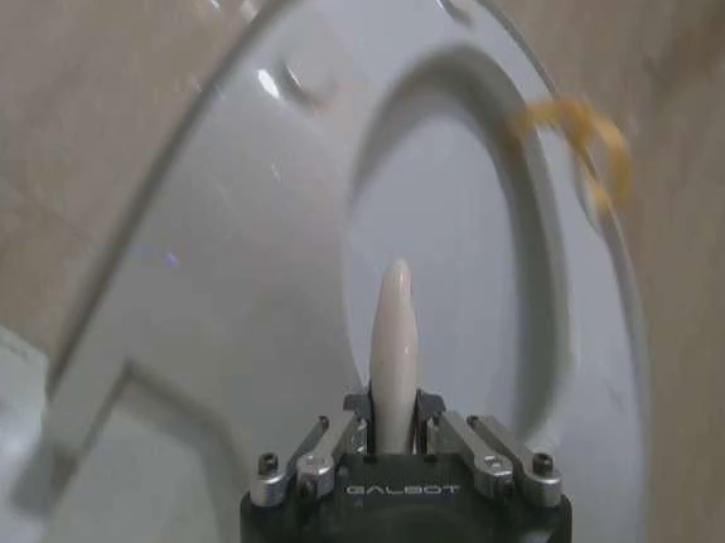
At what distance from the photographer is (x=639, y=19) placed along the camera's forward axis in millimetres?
967

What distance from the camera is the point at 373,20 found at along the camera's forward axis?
1.060 feet

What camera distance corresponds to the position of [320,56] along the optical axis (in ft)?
0.908

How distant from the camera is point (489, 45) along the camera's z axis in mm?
410

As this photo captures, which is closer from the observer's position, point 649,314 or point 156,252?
point 156,252

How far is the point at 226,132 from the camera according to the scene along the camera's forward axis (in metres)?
0.233

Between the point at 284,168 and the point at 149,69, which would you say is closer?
the point at 284,168

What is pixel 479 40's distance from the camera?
0.400 m

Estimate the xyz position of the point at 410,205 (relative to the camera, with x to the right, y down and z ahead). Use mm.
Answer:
(42, -44, 368)

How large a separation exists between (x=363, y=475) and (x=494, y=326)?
0.274m

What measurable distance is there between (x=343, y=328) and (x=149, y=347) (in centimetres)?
10.4

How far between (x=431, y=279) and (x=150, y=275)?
0.223 m

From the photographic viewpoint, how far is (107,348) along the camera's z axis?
216 mm

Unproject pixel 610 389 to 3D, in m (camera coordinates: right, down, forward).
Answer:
(0.202, 0.072, 0.324)

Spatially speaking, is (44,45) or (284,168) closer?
(284,168)

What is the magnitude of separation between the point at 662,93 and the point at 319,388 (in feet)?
3.442

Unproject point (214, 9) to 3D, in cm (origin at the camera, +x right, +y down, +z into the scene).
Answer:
(-21.4, -28.4, 60.1)

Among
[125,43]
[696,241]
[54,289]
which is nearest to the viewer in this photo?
[54,289]

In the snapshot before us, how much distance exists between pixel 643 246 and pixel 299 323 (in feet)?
2.629

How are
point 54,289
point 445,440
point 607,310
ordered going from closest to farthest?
point 445,440 → point 607,310 → point 54,289

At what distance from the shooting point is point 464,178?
0.405m

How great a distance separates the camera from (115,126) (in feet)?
1.765

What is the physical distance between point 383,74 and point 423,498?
0.819ft
